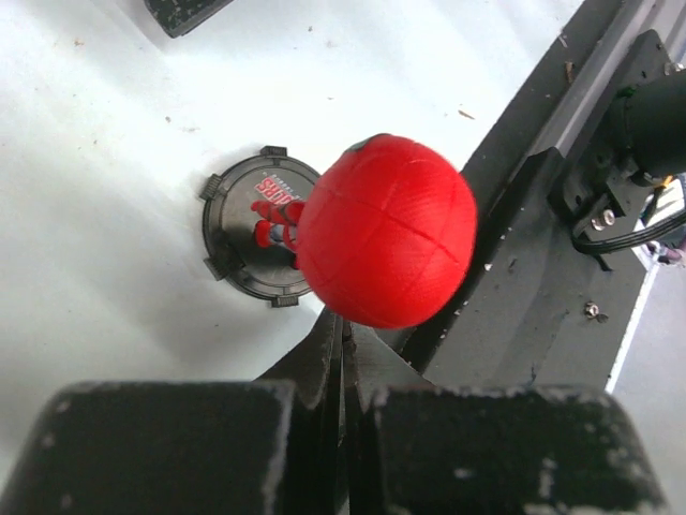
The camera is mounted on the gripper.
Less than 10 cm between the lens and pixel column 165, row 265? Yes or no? No.
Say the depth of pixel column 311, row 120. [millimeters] 171 mm.
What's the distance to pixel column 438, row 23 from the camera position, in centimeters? 21 cm.
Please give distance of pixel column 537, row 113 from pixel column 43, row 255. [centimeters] 29 cm.
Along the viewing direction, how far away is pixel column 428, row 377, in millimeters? 187 mm.
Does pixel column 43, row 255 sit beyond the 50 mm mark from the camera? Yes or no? Yes.
